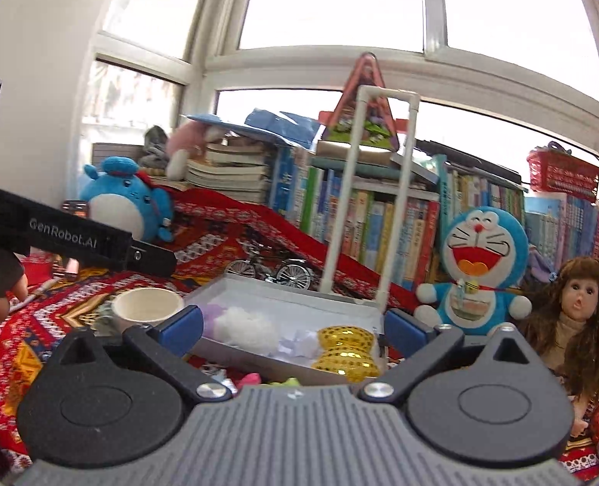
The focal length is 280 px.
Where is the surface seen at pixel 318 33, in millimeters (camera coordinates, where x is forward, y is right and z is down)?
(744, 63, -673)

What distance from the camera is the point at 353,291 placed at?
0.568m

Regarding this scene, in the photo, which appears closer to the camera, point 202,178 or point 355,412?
point 355,412

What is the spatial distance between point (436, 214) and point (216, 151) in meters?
0.509

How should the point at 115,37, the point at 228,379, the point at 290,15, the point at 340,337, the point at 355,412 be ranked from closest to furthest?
the point at 355,412, the point at 228,379, the point at 340,337, the point at 115,37, the point at 290,15

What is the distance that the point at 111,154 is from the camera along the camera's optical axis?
60.9cm

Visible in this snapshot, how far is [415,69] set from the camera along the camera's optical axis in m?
0.623

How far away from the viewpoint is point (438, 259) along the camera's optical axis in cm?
53.0

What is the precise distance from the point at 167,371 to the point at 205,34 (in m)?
1.073

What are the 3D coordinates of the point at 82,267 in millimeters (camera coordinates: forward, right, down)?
(498, -476, 56)

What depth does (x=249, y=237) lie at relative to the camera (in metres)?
0.597

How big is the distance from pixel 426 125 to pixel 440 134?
4.5 centimetres

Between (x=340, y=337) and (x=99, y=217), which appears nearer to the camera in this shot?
(x=340, y=337)

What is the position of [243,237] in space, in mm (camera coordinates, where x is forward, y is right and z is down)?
(596, -116, -13)

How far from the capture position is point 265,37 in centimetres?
80.1

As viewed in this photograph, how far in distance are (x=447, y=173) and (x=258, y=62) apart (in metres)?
0.643

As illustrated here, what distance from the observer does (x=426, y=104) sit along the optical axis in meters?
0.672

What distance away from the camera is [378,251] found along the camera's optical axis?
0.617 m

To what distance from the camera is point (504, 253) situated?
0.380 metres

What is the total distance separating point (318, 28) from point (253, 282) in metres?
0.812

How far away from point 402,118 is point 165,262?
62.5 centimetres

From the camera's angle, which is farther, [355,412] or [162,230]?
[162,230]

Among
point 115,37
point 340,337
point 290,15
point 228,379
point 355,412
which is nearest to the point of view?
point 355,412
